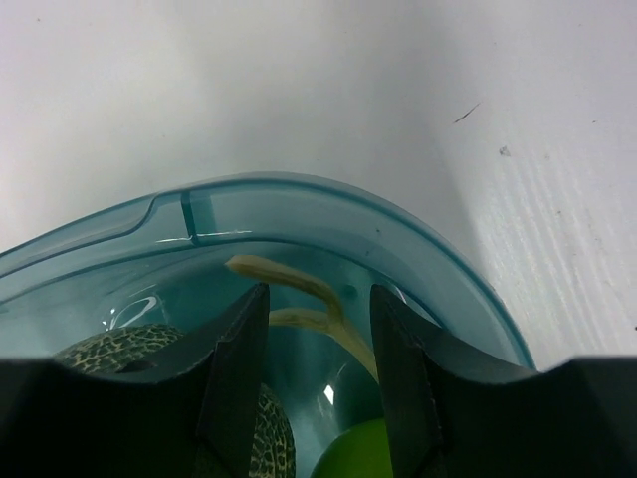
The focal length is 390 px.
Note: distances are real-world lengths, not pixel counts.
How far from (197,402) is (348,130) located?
135 mm

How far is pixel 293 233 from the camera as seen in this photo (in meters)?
0.179

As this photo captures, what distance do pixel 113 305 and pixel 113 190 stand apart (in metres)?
0.060

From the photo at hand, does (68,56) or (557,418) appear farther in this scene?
(68,56)

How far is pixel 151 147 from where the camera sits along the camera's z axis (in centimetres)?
19.4

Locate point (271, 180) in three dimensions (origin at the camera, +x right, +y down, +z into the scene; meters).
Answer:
(-0.024, -0.029, 0.182)

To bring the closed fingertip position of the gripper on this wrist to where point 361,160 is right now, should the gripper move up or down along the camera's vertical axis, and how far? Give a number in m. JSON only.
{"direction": "up", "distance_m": 0.056}

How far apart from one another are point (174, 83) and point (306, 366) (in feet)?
0.493

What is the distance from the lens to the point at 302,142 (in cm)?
17.7

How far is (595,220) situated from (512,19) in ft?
0.287

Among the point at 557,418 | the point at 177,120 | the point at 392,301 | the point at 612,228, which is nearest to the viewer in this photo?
the point at 557,418

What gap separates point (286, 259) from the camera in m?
0.181

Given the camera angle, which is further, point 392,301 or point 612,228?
point 612,228

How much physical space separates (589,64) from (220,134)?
15.6 centimetres

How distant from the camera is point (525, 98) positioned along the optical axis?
0.508ft

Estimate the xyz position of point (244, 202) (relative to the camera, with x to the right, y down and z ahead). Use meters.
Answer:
(-0.036, -0.019, 0.179)

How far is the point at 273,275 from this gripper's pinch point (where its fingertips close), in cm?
3.6

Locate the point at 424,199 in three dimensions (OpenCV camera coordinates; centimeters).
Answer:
(4.5, -1.9, 17.1)

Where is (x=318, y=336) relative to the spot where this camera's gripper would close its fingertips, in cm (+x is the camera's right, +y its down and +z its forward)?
(0.0, 2.5, 3.6)

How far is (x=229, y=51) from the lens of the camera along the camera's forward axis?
0.575 feet

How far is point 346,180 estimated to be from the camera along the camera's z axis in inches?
6.97

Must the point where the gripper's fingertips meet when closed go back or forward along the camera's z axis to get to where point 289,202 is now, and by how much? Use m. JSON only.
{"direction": "forward", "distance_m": 0.031}

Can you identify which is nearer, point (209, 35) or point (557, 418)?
point (557, 418)

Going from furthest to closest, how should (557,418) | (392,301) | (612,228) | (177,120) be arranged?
1. (177,120)
2. (612,228)
3. (392,301)
4. (557,418)

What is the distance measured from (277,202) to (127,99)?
93 millimetres

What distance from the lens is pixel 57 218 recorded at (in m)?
0.216

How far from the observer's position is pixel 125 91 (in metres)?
0.190
